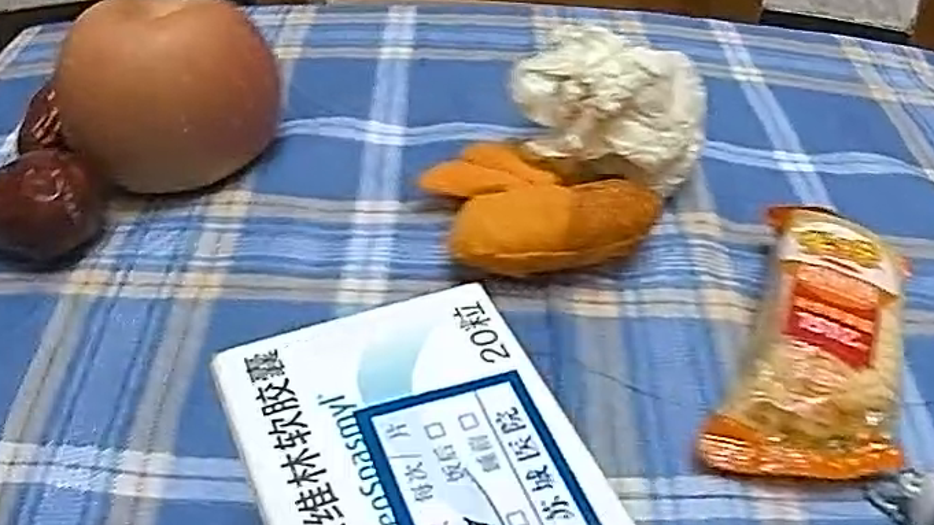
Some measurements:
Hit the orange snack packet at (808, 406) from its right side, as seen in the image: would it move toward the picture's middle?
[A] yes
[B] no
[A] yes
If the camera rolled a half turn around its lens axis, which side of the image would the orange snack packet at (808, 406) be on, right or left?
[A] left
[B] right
[A] left
